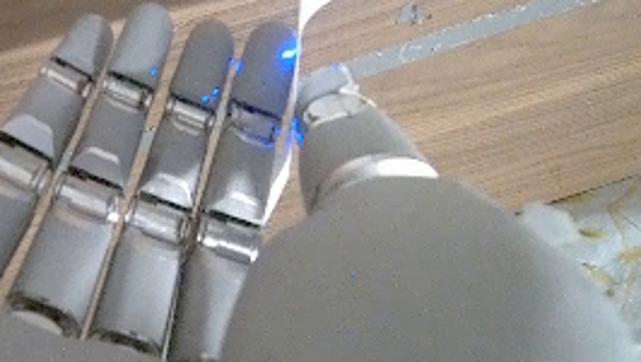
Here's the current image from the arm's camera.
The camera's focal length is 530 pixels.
Is the spot at pixel (x=442, y=322) farther from the camera than the spot at pixel (x=615, y=232)? -> no
In this photo, does the spot at pixel (x=145, y=334) lie less than 40 mm from the point the shot was taken from? -> no
In terms of distance from the camera, does the spot at pixel (x=466, y=146) exceed the spot at pixel (x=598, y=252)? -> no
Checking: how far is the spot at pixel (x=34, y=172) from my camera right now? -> 101 mm
How far apart are the spot at pixel (x=615, y=232) and the spot at pixel (x=34, y=172) in real space, point to point? -> 642 mm
Distance of the spot at pixel (x=232, y=177) from the lens? -> 115 mm
Please determine how far apart the spot at pixel (x=466, y=146) and the spot at pixel (x=442, y=322) are. -> 494 mm
